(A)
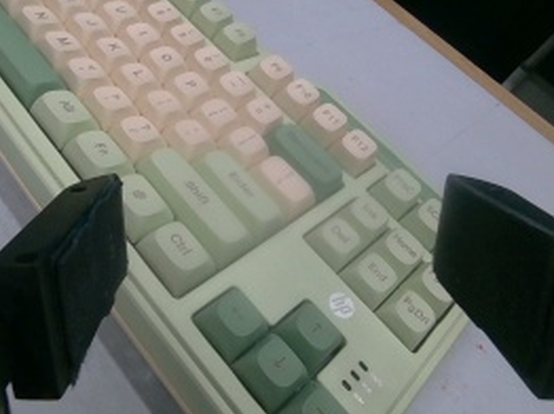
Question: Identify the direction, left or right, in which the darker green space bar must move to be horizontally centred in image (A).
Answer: right

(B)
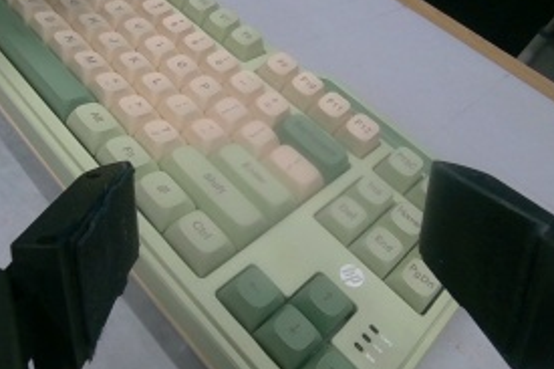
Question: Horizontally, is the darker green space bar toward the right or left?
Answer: left

